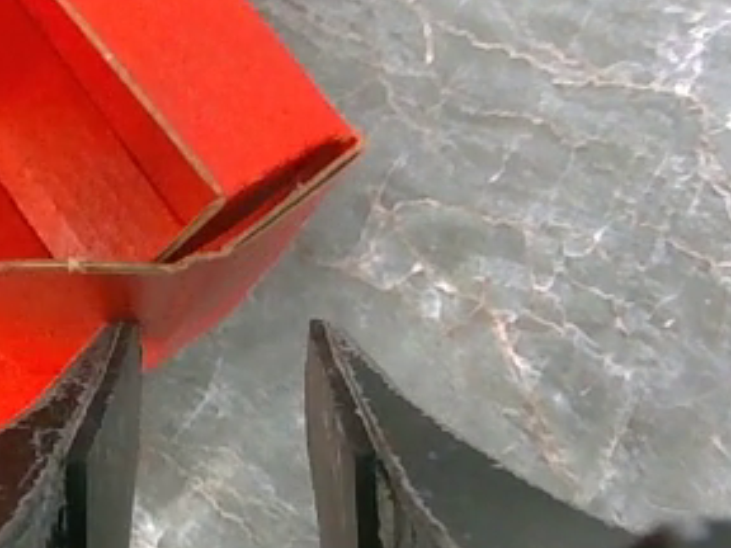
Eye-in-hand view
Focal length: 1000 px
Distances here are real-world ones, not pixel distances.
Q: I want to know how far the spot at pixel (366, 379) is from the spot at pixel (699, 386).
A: 14.4 centimeters
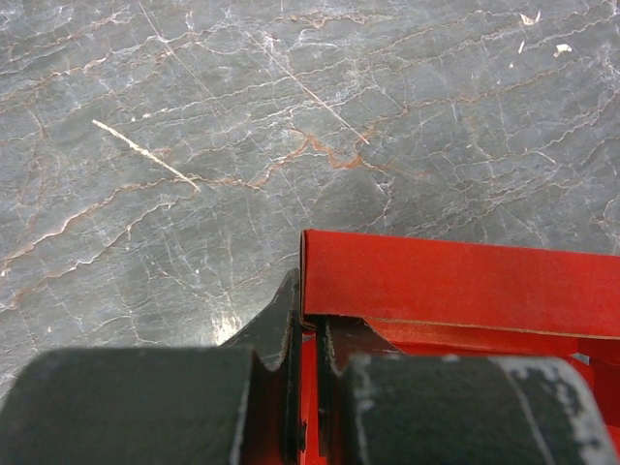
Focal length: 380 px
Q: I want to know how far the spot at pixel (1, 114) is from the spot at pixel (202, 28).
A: 11.5 centimeters
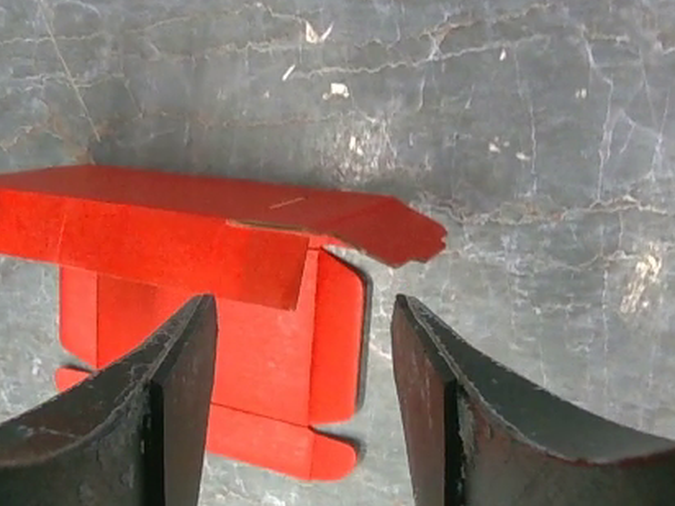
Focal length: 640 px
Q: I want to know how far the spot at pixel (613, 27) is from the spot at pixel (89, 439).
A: 21.1 centimeters
